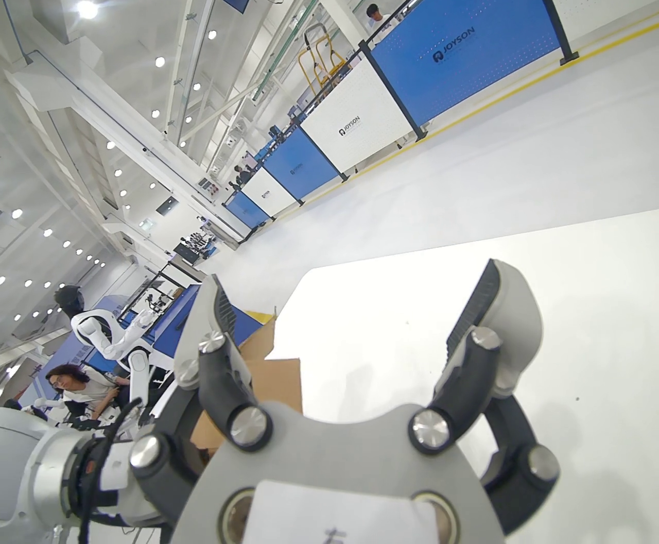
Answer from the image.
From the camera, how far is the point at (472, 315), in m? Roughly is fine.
It's roughly 0.09 m from the lens.
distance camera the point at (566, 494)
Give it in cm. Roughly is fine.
20 cm from the camera.
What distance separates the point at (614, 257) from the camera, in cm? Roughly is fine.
30 cm or so.
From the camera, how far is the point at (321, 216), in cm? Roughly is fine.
About 348 cm.
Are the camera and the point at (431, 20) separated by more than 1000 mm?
yes
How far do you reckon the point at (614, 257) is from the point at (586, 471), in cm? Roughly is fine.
About 26 cm apart.
